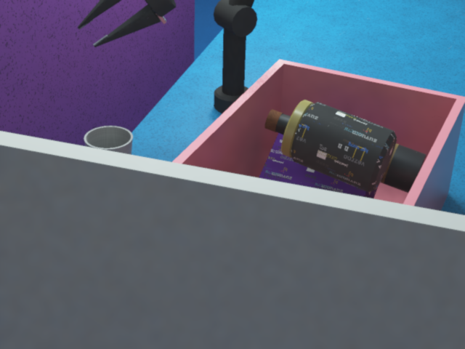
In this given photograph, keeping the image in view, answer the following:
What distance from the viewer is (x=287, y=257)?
0.610 metres

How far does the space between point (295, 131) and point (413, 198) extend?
19.3 centimetres

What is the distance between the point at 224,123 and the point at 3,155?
0.519 meters

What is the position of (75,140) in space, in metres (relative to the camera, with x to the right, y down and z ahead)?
(-0.349, -0.075, 1.826)

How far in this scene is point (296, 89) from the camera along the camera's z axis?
1319 mm

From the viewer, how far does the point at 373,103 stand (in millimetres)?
1273

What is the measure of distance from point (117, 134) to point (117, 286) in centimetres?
61.0

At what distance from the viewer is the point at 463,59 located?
1773 millimetres

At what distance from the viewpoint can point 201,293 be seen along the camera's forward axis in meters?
0.653

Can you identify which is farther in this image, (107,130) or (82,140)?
(82,140)

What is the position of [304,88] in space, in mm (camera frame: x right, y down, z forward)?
(116, -138, 1311)

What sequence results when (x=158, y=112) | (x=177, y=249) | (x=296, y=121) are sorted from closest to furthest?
1. (x=177, y=249)
2. (x=296, y=121)
3. (x=158, y=112)

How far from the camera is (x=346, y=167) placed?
1069 millimetres

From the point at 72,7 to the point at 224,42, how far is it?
0.409 metres

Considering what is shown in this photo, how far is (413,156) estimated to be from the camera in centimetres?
113.8

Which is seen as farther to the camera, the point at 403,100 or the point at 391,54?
the point at 391,54

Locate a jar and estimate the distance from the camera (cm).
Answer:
(338,145), 106.6 cm

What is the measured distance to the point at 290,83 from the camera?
1.319 meters
